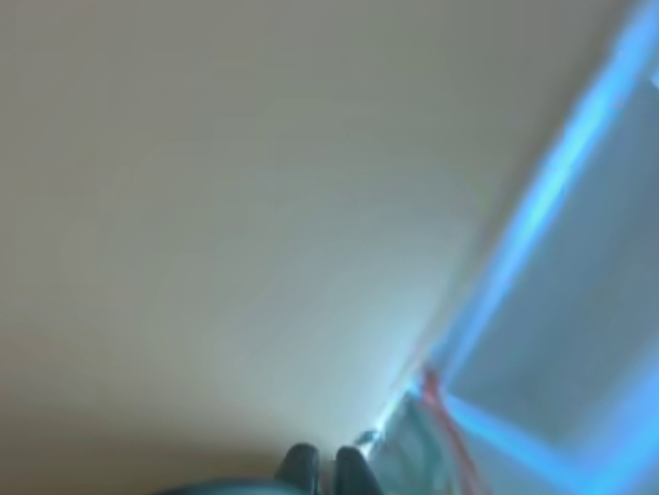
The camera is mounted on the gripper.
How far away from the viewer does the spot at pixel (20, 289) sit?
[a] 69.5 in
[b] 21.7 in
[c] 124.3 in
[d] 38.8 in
b
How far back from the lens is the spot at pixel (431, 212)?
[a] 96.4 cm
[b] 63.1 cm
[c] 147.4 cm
b
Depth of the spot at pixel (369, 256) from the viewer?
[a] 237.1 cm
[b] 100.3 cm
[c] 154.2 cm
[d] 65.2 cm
d
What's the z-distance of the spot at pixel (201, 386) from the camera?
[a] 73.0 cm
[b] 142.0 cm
a
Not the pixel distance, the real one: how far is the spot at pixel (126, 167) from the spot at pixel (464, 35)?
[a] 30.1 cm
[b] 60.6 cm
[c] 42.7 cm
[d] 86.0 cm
a
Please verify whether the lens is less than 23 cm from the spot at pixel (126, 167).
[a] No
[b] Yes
a
